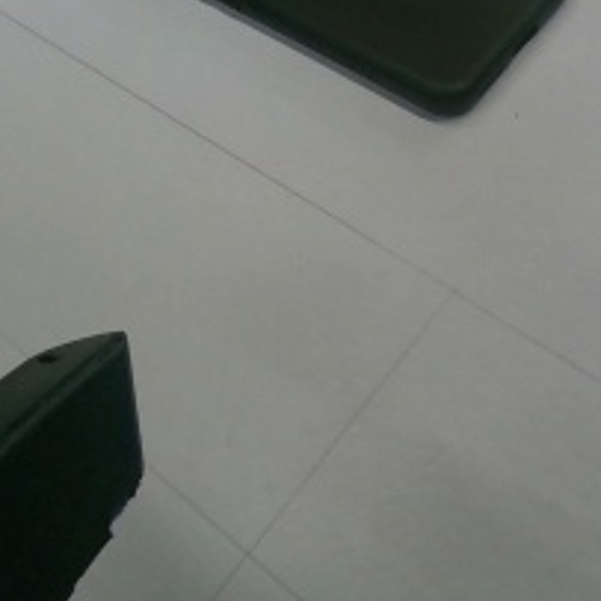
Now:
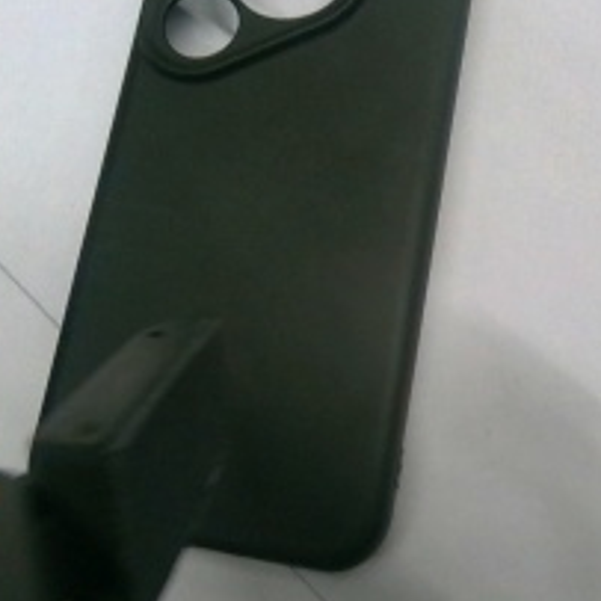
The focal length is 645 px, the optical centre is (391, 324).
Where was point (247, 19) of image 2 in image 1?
out of view
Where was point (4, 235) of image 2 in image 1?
[108, 63]
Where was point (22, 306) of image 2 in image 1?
[121, 96]
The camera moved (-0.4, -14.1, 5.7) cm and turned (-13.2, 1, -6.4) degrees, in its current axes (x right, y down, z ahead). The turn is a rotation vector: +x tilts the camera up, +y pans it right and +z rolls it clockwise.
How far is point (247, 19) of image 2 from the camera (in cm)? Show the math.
Same point in image 1: out of view, so can't triangulate
Depth by eye ≈ 15.2 cm
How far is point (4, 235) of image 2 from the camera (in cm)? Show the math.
Same point in image 1: (108, 63)
Lens distortion: small
With the camera's turn undone = (108, 63) rotated by (13.2, -1, 6.4) degrees = (98, -172)
Shift in y = -172 − 235 = -407 px
Pixels from centre = -172 − 324 = -496 px
Depth = (focal length × move down − pixels from centre × move ahead) / shift = (645 × (-14.1) − (-496) × 5.7) / (-407) = (-9094.5 − (-2827.2)) / (-407) = -6267.3 / (-407) = 15.4 cm
